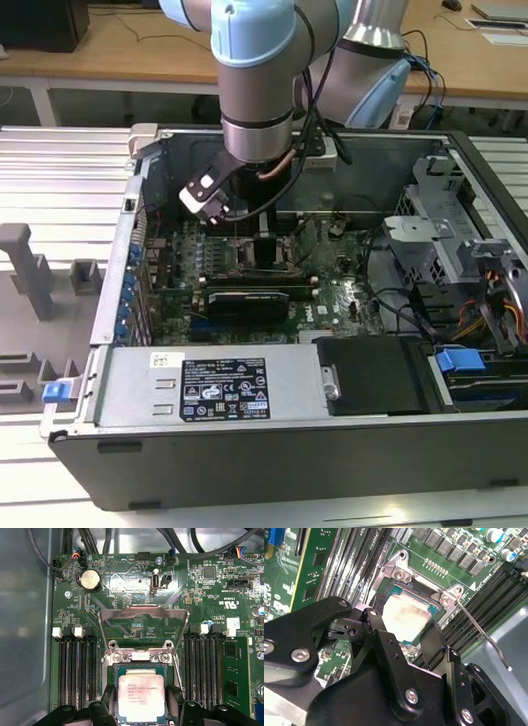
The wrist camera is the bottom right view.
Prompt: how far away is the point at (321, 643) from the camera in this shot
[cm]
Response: 9.1 centimetres

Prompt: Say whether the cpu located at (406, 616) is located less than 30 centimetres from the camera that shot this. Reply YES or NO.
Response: YES

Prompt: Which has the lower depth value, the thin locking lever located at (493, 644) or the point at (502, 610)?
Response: the thin locking lever located at (493, 644)

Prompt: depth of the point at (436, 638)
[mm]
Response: 132 millimetres

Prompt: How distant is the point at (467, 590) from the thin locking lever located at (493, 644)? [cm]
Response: 5.6 centimetres

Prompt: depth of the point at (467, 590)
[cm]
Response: 14.1 centimetres

